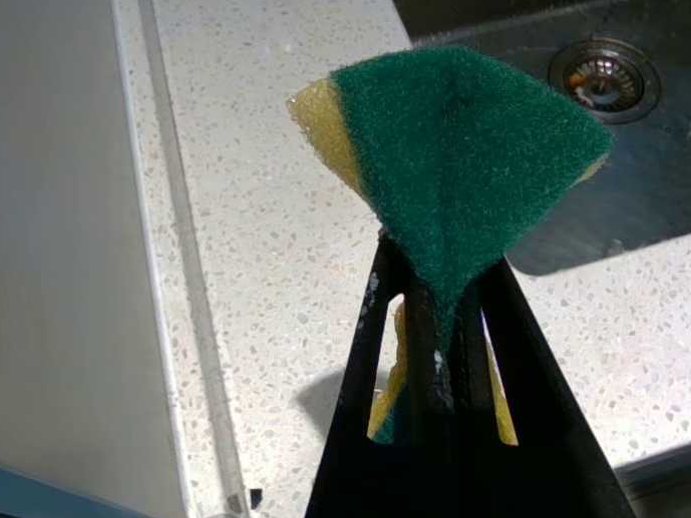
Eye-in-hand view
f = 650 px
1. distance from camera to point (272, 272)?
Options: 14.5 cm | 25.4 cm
25.4 cm
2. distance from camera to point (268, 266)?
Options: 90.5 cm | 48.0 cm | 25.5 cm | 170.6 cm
25.5 cm
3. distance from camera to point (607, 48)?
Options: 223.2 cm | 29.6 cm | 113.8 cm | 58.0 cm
58.0 cm
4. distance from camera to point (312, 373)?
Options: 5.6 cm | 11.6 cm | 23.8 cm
23.8 cm
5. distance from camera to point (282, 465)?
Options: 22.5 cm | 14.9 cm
22.5 cm
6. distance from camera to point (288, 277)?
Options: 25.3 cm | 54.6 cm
25.3 cm
